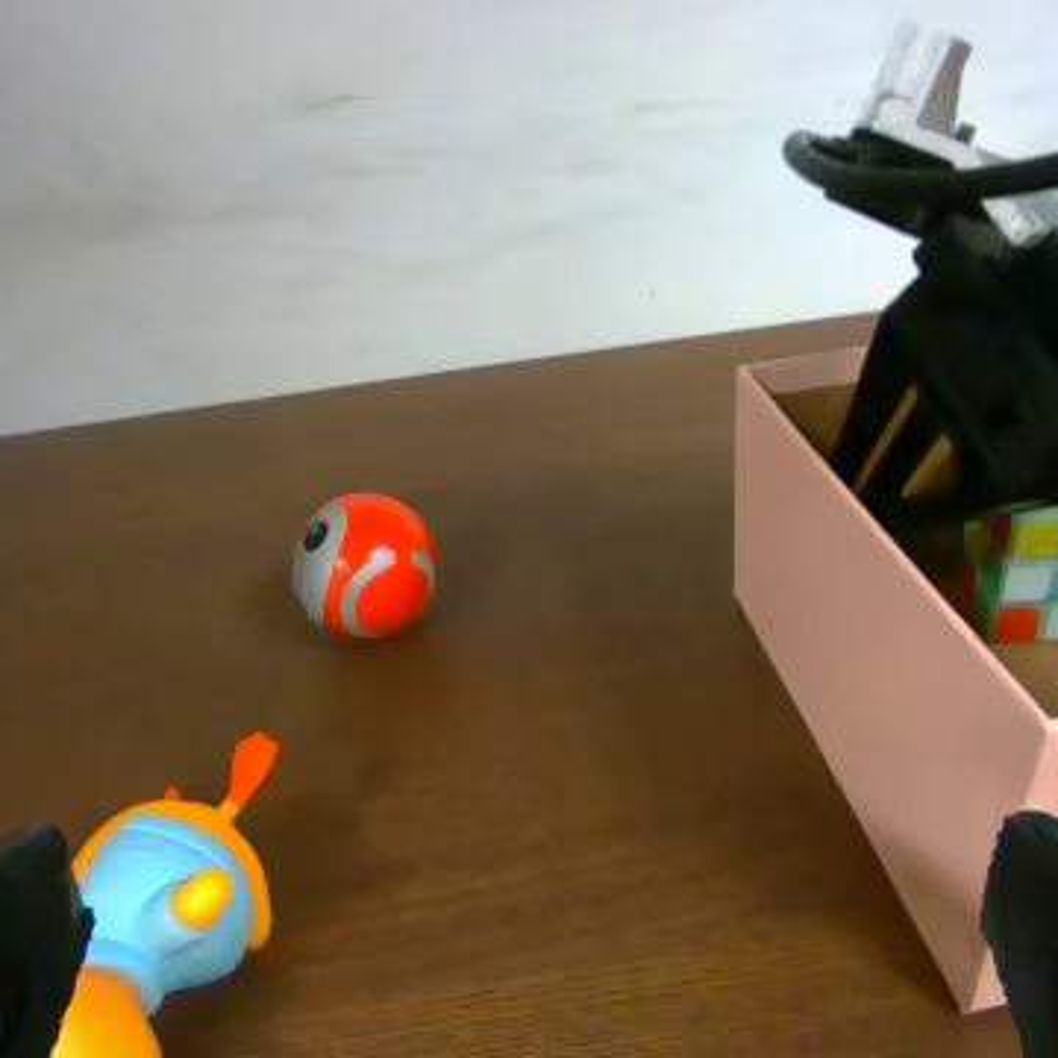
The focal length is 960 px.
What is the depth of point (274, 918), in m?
0.29
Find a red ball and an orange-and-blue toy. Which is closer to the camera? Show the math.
Red ball: pixel (368, 545), depth ~ 37.8 cm
Orange-and-blue toy: pixel (171, 880), depth ~ 24.8 cm
Comparison: 24.8 < 37.8
Closer to the camera: orange-and-blue toy
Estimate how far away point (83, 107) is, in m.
0.52
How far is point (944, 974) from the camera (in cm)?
25.0
